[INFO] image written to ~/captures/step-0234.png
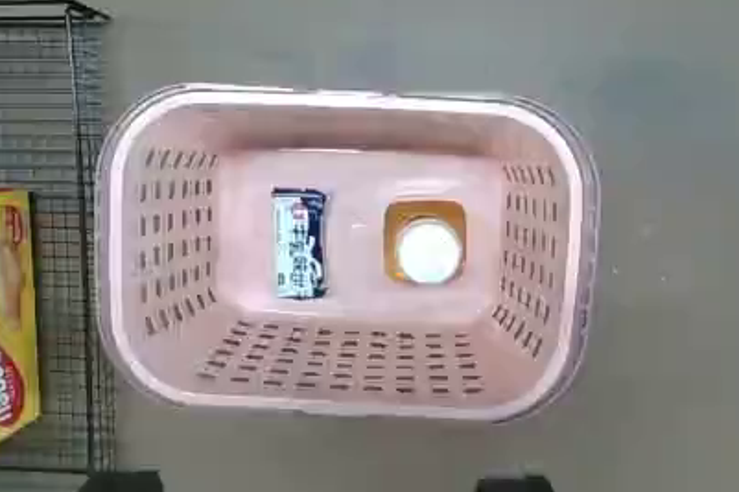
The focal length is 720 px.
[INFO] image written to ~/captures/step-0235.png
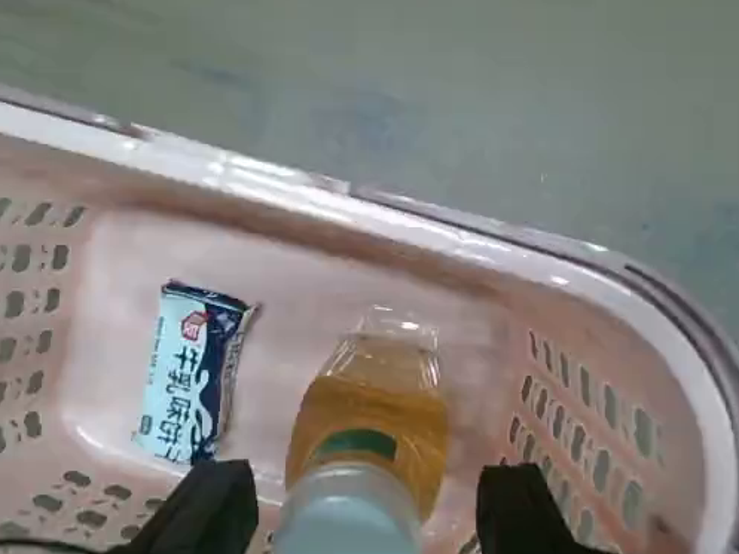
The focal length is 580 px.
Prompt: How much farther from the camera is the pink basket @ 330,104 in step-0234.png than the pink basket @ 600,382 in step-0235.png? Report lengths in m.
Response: 0.222 metres

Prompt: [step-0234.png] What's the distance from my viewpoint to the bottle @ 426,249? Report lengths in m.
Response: 0.431 metres

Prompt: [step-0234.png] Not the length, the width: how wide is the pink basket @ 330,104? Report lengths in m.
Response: 0.198 metres

